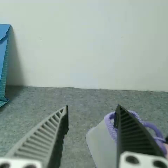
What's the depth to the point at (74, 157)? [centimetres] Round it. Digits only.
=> 33
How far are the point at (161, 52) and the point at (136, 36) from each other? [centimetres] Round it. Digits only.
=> 9
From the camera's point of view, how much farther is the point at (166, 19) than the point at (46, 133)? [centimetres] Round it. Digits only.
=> 34
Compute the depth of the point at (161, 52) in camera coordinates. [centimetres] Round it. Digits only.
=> 48
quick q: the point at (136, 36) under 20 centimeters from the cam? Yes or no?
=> No
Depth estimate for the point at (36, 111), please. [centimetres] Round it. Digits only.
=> 45
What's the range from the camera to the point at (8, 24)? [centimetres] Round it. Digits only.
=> 46
